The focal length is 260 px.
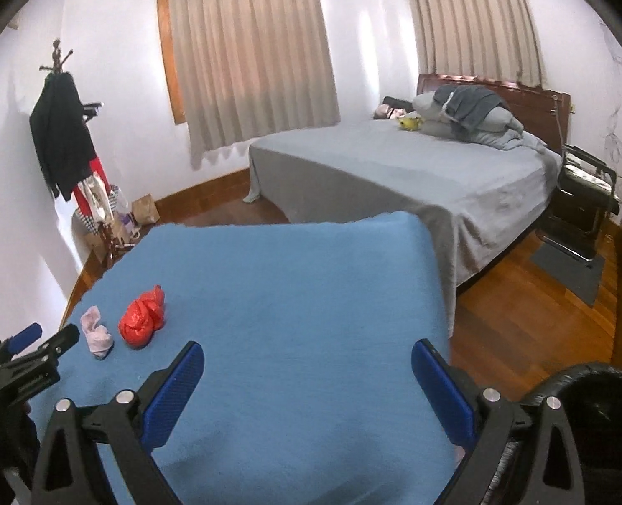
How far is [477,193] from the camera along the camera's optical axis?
26.04 inches

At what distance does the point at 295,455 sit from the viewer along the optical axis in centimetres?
14.9

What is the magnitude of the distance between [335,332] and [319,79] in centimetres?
280.4

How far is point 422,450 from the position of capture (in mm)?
136

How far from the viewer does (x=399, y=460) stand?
0.134 metres

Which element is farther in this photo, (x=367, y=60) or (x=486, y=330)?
(x=367, y=60)

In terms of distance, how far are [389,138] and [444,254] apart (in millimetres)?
1059

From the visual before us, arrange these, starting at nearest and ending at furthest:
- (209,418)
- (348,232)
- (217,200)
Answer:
(209,418)
(348,232)
(217,200)

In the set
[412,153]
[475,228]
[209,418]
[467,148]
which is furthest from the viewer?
[467,148]

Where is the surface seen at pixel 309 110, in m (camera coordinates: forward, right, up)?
(2.411, -0.012, 1.504)

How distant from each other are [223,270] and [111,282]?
0.270 meters

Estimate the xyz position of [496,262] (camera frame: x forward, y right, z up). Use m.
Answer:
(1.039, 0.929, -0.037)

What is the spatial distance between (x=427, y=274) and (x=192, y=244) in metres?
0.408

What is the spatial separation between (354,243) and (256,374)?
0.242m

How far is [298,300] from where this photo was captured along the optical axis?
29.5cm

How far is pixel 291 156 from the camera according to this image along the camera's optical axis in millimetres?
1322

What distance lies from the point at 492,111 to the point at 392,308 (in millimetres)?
1650

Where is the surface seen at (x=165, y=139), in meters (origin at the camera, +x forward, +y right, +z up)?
(1.923, -1.327, 1.060)

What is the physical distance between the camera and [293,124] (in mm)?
2415

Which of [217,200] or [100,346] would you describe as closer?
[100,346]

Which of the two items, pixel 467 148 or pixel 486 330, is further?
pixel 467 148

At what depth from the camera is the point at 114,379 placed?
21.0 centimetres

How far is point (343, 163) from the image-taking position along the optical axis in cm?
100.8
